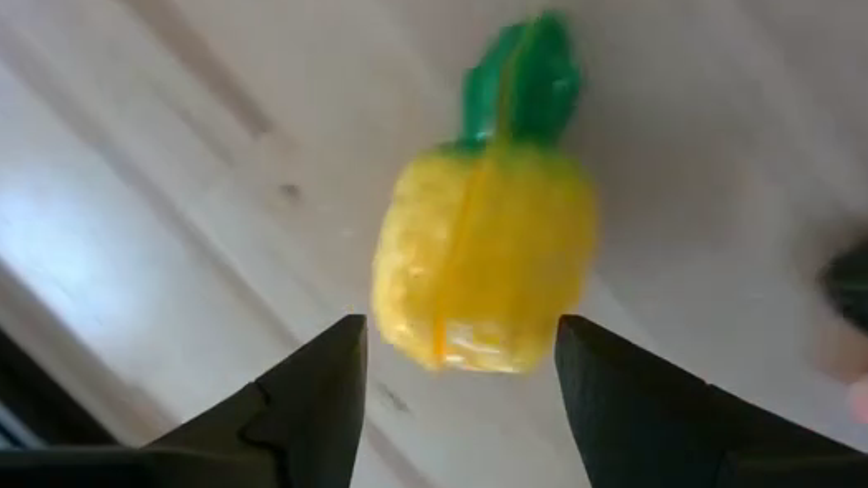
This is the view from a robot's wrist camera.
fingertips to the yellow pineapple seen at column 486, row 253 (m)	0.02
